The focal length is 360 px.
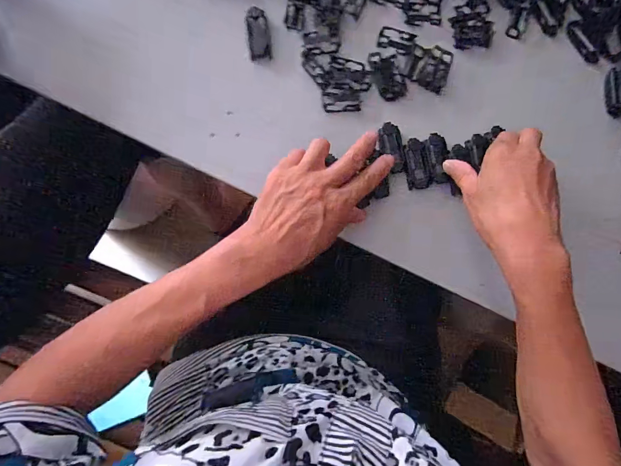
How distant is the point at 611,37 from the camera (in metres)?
0.356

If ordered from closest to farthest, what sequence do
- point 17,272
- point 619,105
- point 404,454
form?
point 404,454 < point 619,105 < point 17,272

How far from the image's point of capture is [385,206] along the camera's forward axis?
0.360m

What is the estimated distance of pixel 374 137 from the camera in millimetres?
344

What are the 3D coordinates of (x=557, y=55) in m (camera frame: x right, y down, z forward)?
(0.270, -0.194, 0.368)

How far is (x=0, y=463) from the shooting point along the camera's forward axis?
0.756 feet

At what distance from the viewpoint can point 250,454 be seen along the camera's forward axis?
20.7 centimetres

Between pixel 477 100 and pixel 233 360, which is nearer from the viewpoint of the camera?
pixel 477 100

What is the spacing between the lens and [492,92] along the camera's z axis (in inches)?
14.77

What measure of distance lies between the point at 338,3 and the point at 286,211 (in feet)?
0.771

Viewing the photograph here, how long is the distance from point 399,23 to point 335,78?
0.306ft

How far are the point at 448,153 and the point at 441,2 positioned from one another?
0.171 meters

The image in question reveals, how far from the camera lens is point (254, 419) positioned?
0.229 meters

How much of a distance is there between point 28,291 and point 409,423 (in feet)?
1.787

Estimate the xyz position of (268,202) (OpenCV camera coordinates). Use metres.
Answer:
(-0.034, -0.026, 0.306)

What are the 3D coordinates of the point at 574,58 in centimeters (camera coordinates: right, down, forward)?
(28.8, -19.1, 36.4)

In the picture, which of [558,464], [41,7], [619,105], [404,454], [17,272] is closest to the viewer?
[404,454]

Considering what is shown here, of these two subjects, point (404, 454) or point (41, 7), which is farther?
point (41, 7)

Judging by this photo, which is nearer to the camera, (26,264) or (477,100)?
(477,100)

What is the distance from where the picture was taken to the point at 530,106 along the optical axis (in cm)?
37.8

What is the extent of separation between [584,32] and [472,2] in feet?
0.421

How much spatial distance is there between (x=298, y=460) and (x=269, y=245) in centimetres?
15.0

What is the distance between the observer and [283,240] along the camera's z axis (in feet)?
0.975
